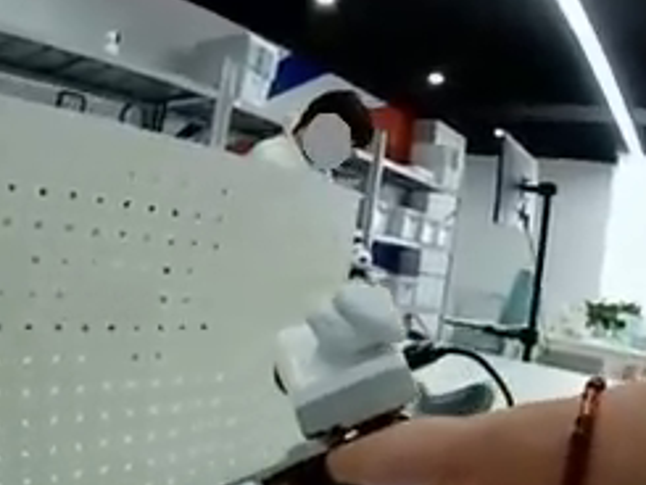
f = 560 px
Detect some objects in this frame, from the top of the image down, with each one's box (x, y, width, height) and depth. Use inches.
- white cardboard box: [411, 142, 53, 50]; 192.0 in
- green potted plant: [585, 300, 56, 37]; 147.4 in

